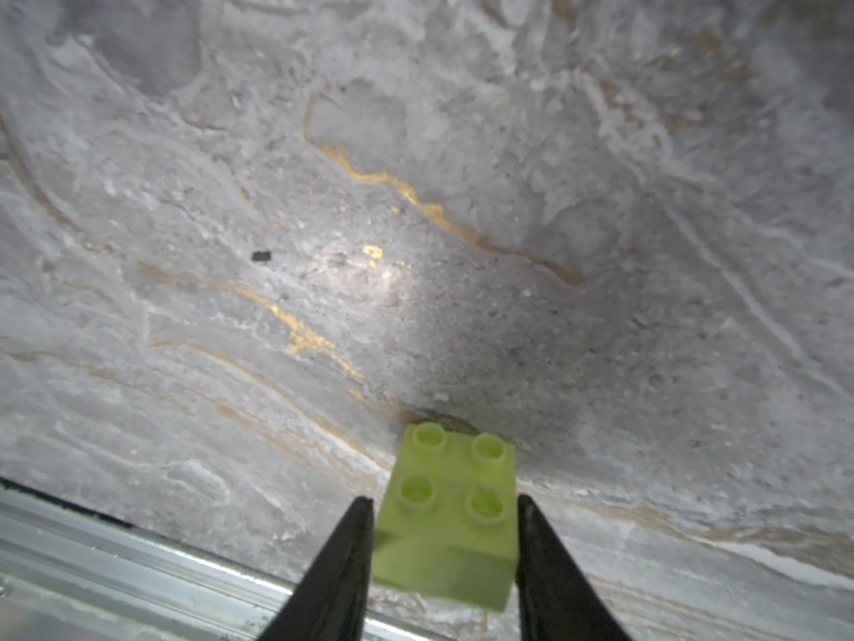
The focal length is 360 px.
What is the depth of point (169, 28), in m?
0.073
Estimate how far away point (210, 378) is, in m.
0.110
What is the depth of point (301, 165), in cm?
8.0
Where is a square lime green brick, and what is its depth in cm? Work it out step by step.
Position in the image: (445, 548)
Opposite edges: (384, 497), (516, 527)
Apparent span = √((516 − 384)² + (527 − 497)²) = 135 px
Real span ≈ 3.1 cm
Distance from the camera = focal length × real span ÷ apparent span = 360 × 3.1 ÷ 135 = 8.3 cm
